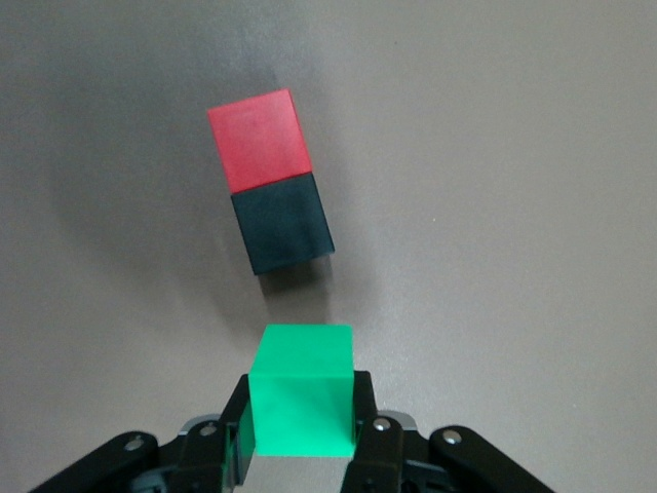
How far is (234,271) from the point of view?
196 mm

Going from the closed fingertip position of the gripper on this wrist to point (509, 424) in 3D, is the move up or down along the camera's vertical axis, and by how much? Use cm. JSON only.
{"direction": "down", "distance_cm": 3.6}

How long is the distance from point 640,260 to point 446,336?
11.4 centimetres

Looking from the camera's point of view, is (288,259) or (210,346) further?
(210,346)

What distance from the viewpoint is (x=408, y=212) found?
7.92 inches

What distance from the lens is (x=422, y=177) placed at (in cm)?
20.1

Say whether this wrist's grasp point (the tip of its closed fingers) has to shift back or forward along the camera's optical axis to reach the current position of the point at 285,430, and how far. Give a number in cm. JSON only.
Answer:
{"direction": "back", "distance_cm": 3.2}

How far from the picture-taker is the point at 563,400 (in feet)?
0.70

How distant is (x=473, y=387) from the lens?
0.21 meters

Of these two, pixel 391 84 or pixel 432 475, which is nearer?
pixel 432 475

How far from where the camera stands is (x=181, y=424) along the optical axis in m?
0.20

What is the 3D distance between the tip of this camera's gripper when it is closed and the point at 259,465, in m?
0.07

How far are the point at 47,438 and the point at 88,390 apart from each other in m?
0.03

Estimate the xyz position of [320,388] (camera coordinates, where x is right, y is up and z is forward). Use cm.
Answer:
(-0.3, -4.6, 12.9)

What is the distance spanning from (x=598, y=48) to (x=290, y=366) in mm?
221

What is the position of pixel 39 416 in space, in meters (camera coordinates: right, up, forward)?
(-0.143, -0.082, 0.193)

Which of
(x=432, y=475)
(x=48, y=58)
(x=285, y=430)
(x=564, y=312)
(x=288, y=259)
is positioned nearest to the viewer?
(x=432, y=475)

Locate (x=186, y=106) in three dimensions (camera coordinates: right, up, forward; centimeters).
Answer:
(-6.9, 6.8, 19.0)

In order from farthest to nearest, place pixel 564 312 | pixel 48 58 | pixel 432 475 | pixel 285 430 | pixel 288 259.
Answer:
pixel 564 312, pixel 48 58, pixel 288 259, pixel 285 430, pixel 432 475

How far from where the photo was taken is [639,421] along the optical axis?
8.61 inches

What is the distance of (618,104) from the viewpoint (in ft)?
0.68

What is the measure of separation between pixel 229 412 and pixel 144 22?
0.587 ft

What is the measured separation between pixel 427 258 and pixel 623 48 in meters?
0.15

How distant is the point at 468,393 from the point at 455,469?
0.12 metres

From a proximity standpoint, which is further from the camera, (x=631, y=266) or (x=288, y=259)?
(x=631, y=266)

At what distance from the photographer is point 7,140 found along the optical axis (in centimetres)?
18.4

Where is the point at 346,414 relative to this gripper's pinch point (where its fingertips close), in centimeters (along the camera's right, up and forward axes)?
(1.6, 0.5, -3.3)
